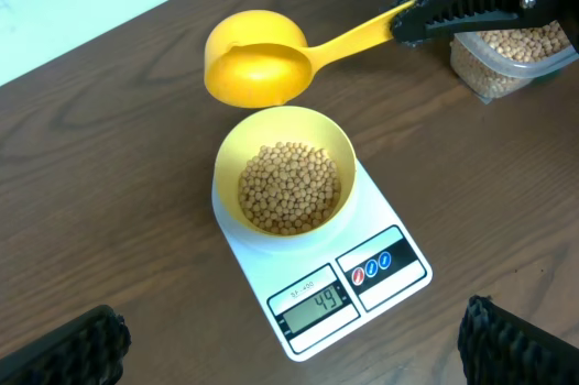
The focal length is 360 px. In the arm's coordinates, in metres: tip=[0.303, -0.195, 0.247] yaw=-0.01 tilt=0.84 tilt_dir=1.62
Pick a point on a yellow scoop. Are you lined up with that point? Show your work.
Yellow scoop: pixel (262, 62)
Where the gripper would land if it went straight down: (308, 337)
Error right in the image: about -0.023 m
Error up in the image: about 0.149 m
Image right, in the arm's axes = (cos(yaw), sin(yaw)) = (cos(-0.01), sin(-0.01)) = (1.000, -0.010)
Image up, in the arm's axes = (-sin(yaw), cos(yaw)) = (0.010, 1.000)
Move = error right * image right + error up * image up = -0.023 * (1.000, -0.010) + 0.149 * (0.010, 1.000) = (-0.022, 0.149) m
Goal = tip + move = (0.303, -0.195) + (-0.022, 0.149) = (0.281, -0.046) m
Distance to move = sqrt((-0.022)^2 + 0.149^2) = 0.151 m
Lined up (within 0.02 m)? 0.151 >= 0.02, so no
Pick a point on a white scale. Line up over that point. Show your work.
White scale: pixel (326, 286)
Where the gripper would land if it went straight down: (308, 337)
Error right in the image: about 0.017 m
Error up in the image: about 0.044 m
Image right, in the arm's axes = (cos(yaw), sin(yaw)) = (cos(-0.01), sin(-0.01)) = (1.000, -0.010)
Image up, in the arm's axes = (-sin(yaw), cos(yaw)) = (0.010, 1.000)
Move = error right * image right + error up * image up = 0.017 * (1.000, -0.010) + 0.044 * (0.010, 1.000) = (0.017, 0.044) m
Goal = tip + move = (0.303, -0.195) + (0.017, 0.044) = (0.320, -0.151) m
Distance to move = sqrt(0.017^2 + 0.044^2) = 0.047 m
Already lined up (within 0.02 m)? 0.047 >= 0.02, so no
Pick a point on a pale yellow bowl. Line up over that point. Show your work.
Pale yellow bowl: pixel (284, 124)
Where the gripper would land if it went straight down: (308, 337)
Error right in the image: about -0.021 m
Error up in the image: about 0.185 m
Image right, in the arm's axes = (cos(yaw), sin(yaw)) = (cos(-0.01), sin(-0.01)) = (1.000, -0.010)
Image up, in the arm's axes = (-sin(yaw), cos(yaw)) = (0.010, 1.000)
Move = error right * image right + error up * image up = -0.021 * (1.000, -0.010) + 0.185 * (0.010, 1.000) = (-0.019, 0.185) m
Goal = tip + move = (0.303, -0.195) + (-0.019, 0.185) = (0.284, -0.010) m
Distance to move = sqrt((-0.019)^2 + 0.185^2) = 0.186 m
Already lined up (within 0.02 m)? 0.186 >= 0.02, so no
